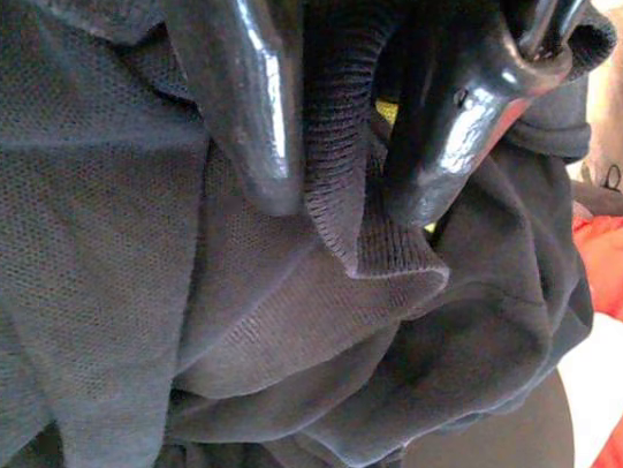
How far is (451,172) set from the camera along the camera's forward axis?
0.072 metres

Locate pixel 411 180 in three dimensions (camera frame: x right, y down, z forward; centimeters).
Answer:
(1.7, -0.9, 7.8)

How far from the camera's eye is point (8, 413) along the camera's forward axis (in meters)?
0.090

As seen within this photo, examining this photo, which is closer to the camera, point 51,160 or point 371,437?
point 51,160

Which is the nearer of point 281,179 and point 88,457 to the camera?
point 281,179

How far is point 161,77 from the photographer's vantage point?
7.3 centimetres

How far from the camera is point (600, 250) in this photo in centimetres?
48.5

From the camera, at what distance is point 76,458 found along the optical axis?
10.2 centimetres

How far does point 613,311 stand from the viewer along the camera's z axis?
49.4cm

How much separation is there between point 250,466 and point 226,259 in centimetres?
10.4

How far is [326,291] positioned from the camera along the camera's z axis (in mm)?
110

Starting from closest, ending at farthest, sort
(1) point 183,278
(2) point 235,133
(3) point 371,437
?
(2) point 235,133 < (1) point 183,278 < (3) point 371,437

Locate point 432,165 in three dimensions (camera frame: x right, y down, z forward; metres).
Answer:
(0.019, -0.011, 0.072)

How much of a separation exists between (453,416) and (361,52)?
10.6cm

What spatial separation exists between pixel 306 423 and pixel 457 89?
0.103 m

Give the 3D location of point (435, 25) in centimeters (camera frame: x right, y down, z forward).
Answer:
(1.7, -2.8, 6.0)

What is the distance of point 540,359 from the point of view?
0.423 ft

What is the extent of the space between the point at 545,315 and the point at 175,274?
10.8 cm

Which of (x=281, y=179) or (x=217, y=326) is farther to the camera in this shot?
(x=217, y=326)

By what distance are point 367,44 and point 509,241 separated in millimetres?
89

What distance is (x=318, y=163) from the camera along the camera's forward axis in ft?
0.248

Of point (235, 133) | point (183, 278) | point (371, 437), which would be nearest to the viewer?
point (235, 133)

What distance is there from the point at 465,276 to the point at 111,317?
0.320ft
